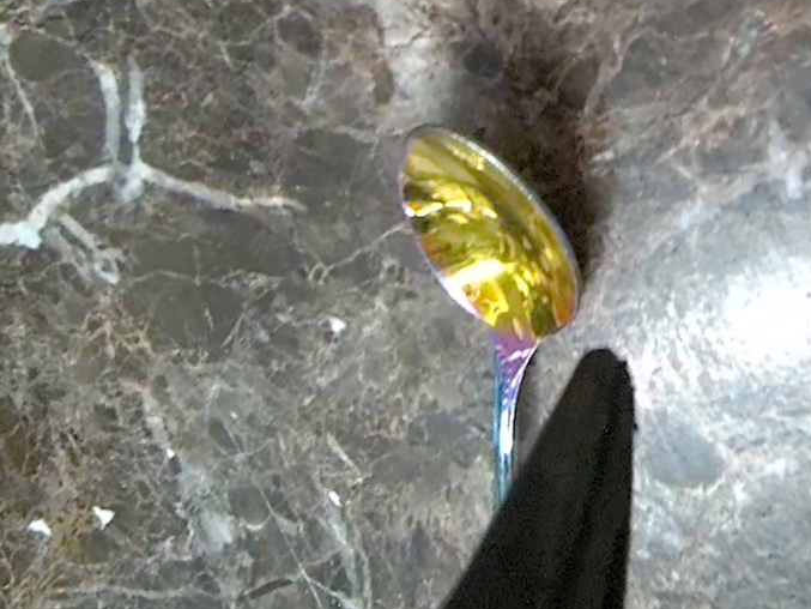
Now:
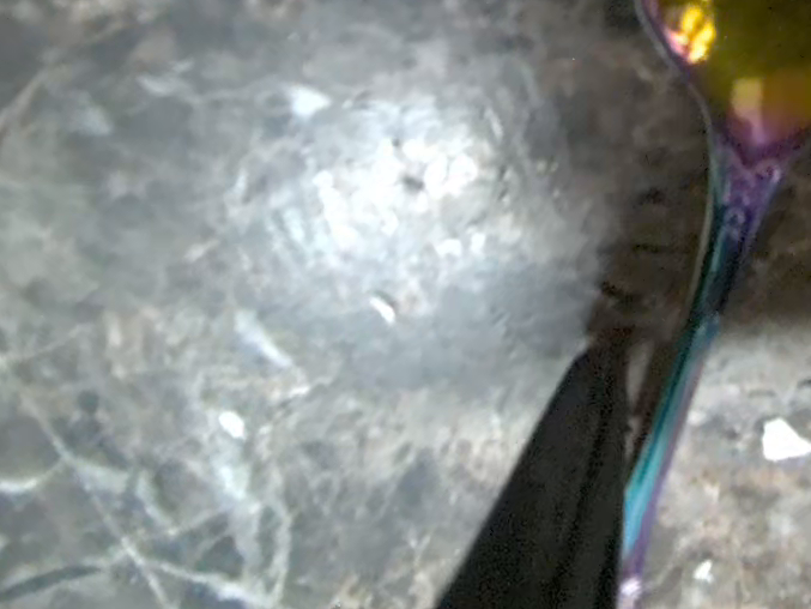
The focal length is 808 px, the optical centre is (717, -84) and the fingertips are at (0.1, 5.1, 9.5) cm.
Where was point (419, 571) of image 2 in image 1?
[431, 600]
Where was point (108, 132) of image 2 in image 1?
[268, 340]
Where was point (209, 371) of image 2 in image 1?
[320, 466]
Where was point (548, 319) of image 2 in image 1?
[457, 444]
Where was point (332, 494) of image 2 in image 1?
[383, 546]
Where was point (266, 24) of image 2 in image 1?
[316, 289]
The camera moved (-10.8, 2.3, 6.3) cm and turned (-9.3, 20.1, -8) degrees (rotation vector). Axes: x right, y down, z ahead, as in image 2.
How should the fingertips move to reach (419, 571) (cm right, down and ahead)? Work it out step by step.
In image 1: (431, 600)
Lens distortion: small
With the camera's turn undone = (431, 600) rotated by (9.3, -20.1, 8) degrees = (13, 452)
Parallax in x = 13 - 419 = -406 px
Pixels from centre = 13 - 717 = -704 px
Depth = (focal length * move right - pixels from centre * move ahead) / parallax = (808 * (-10.8) - (-704) * 6.3) / (-406) = (-8726.4 - (-4435.2)) / (-406) = -4291.2 / (-406) = 10.6 cm
Right of the camera: about -3.9 cm
Down from the camera: about 8.0 cm
From the fingertips = (right, down, depth) - fingertips = (-3.9, 8.0, 10.6) - (0.1, 5.1, 9.5) = (-4.0, 2.9, 1.1) cm
Between the fingers? no
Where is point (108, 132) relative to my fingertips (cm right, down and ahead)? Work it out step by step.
In image 1: (268, 340)
Lens distortion: small
With the camera's turn undone = (268, 340) rotated by (9.3, -20.1, 8) degrees = (-224, 190)
Parallax in x = -224 - 108 = -332 px
Pixels from centre = -224 - 717 = -941 px
Depth = (focal length * move right - pixels from centre * move ahead) / parallax = (808 * (-10.8) - (-941) * 6.3) / (-332) = (-8726.4 - (-5928.3)) / (-332) = -2798.1 / (-332) = 8.4 cm
Right of the camera: about -6.4 cm
Down from the camera: about 2.1 cm
From the fingertips = (right, down, depth) - fingertips = (-6.4, 2.1, 8.4) - (0.1, 5.1, 9.5) = (-6.5, -3.0, -1.1) cm
Between the fingers? no
